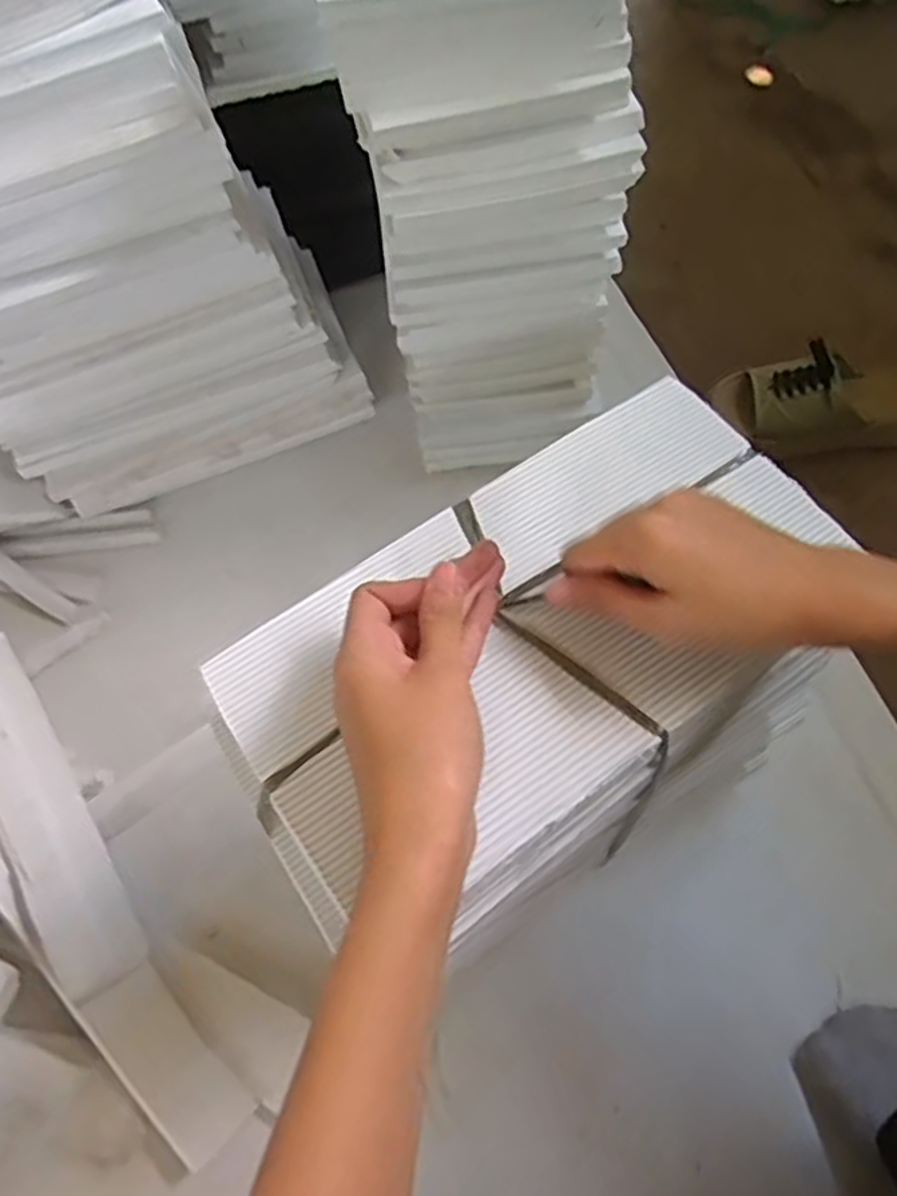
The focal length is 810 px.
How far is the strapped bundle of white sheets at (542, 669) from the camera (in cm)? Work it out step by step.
Edge pixels: (278, 862), (827, 512)
Physical size ≈ 30.4 cm
Apparent size = √((827 - 278)² + (862 - 512)²) = 651 px
Depth = focal length × physical size / apparent size = 810 × 30.4 / 651 = 37.8 cm
